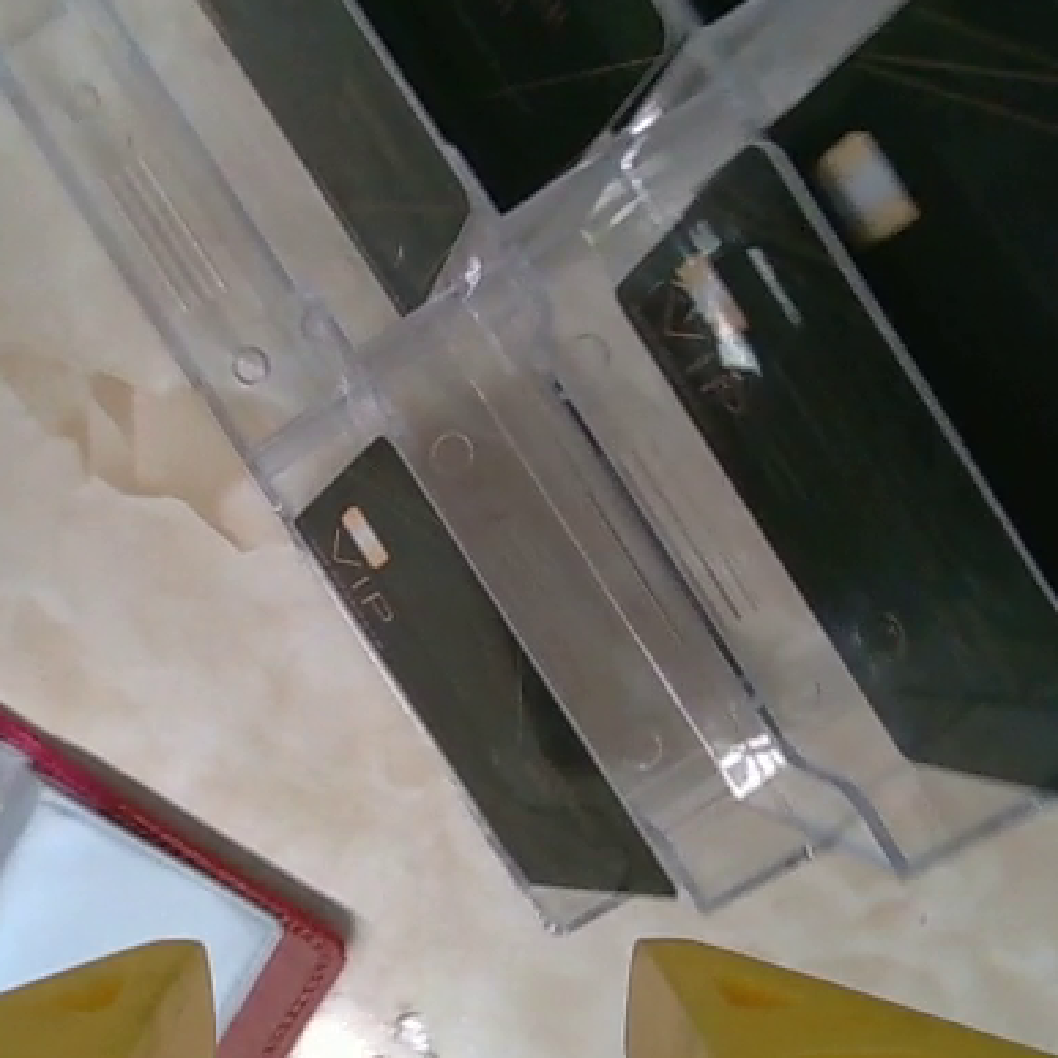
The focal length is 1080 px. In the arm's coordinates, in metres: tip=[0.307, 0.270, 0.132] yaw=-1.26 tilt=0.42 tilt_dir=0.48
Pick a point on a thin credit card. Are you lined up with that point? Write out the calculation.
Thin credit card: at (1023, 233)
Where the gripper would land: (457, 752)
Offset right in the image ≈ 0.062 m
Offset up in the image ≈ 0.071 m
Image right, in the arm's axes = (cos(yaw), sin(yaw)) = (cos(-1.26), sin(-1.26)) = (0.306, -0.952)
Image up, in the arm's axes = (-sin(yaw), cos(yaw)) = (0.952, 0.306)
Move = offset right * image right + offset up * image up = 0.062 * (0.306, -0.952) + 0.071 * (0.952, 0.306) = (0.087, -0.037) m
Goal = tip + move = (0.307, 0.270) + (0.087, -0.037) = (0.394, 0.233) m
Length of the move = sqrt(0.087^2 + (-0.037)^2) = 0.095 m
Lined up (within 0.02 m)? 0.095 >= 0.02, so no
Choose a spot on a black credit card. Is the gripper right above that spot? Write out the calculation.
Black credit card: at (846, 471)
Where the gripper would land: (457, 752)
Offset right in the image ≈ 0.052 m
Offset up in the image ≈ 0.048 m
Image right, in the arm's axes = (cos(yaw), sin(yaw)) = (cos(-1.26), sin(-1.26)) = (0.306, -0.952)
Image up, in the arm's axes = (-sin(yaw), cos(yaw)) = (0.952, 0.306)
Move = offset right * image right + offset up * image up = 0.052 * (0.306, -0.952) + 0.048 * (0.952, 0.306) = (0.062, -0.035) m
Goal = tip + move = (0.307, 0.270) + (0.062, -0.035) = (0.369, 0.235) m
Length of the move = sqrt(0.062^2 + (-0.035)^2) = 0.071 m
Lined up (within 0.02 m)? 0.071 >= 0.02, so no
